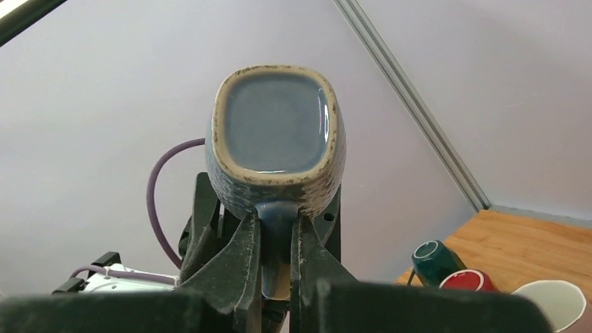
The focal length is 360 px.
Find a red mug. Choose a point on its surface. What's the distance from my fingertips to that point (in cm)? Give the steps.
Where the fingertips would meet: pixel (262, 222), depth ≈ 14.9 cm
Red mug: pixel (476, 280), depth ≈ 53.2 cm
Ahead = object depth - fingertip depth = 53.2 - 14.9 = 38.3 cm
Right of the fingertips ≈ 30.0 cm
Down from the fingertips ≈ 13.2 cm
Straight-line distance = sqrt(ahead^2 + right^2 + down^2) = sqrt(38.3^2 + 30.0^2 + 13.2^2) = 50.4 cm
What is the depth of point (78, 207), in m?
0.799
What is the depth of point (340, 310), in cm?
3.3
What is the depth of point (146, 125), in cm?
80.6
